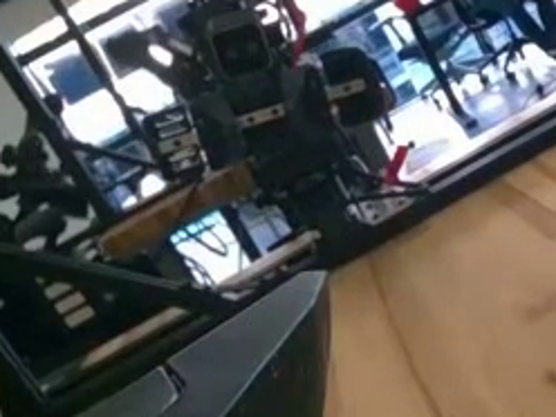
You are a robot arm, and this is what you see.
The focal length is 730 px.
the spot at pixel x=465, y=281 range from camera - 22.8 inches
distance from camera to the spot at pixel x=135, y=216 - 78.1 inches
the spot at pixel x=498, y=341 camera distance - 18.5 inches
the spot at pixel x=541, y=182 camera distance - 26.6 inches
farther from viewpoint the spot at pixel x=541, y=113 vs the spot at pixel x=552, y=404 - the spot at pixel x=541, y=113
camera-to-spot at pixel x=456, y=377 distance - 18.2 inches
